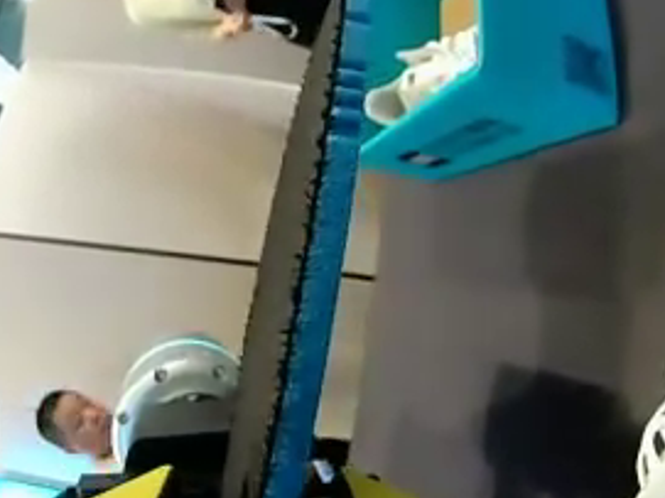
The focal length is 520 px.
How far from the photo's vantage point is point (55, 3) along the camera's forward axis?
5.185 feet

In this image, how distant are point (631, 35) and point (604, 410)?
0.302 m

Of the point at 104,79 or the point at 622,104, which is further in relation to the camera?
the point at 104,79

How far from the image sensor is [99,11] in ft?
5.370

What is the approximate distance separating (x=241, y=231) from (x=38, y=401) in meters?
1.067

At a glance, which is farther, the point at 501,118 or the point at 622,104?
the point at 501,118

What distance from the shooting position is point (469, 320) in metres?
0.586

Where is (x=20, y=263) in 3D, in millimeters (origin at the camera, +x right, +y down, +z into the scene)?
(-1000, 36, 1450)

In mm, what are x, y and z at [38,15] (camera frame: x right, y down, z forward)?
(-1076, -917, 1586)

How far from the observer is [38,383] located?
5.463ft

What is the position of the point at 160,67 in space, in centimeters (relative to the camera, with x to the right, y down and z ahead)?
(-63.1, -70.1, 179.9)

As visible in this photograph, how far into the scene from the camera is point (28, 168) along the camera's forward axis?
149.3cm

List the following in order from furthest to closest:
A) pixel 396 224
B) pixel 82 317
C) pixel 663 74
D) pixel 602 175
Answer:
pixel 82 317
pixel 396 224
pixel 602 175
pixel 663 74

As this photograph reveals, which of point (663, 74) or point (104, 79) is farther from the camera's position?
point (104, 79)

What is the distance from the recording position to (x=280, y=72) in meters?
1.892

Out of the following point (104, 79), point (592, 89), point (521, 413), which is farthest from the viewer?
point (104, 79)

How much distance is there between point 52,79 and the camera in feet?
5.447

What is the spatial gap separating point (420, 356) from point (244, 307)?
1.020 meters

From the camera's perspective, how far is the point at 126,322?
5.231 ft

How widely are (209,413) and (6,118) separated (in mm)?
1801

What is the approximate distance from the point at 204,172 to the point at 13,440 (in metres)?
1.342

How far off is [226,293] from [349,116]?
158.4cm

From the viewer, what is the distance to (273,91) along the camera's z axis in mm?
1866
